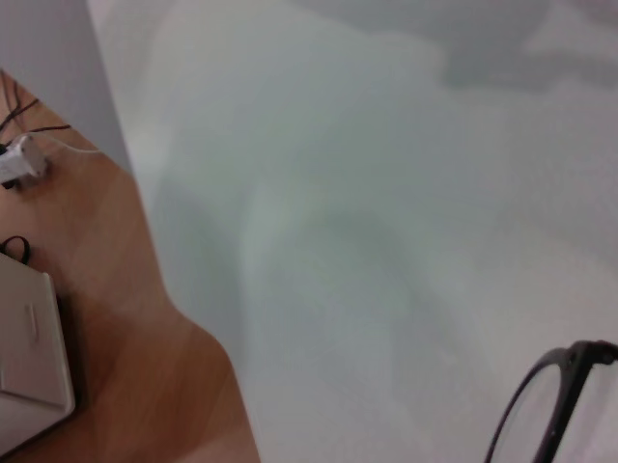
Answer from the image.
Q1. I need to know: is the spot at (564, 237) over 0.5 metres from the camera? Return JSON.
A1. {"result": false}

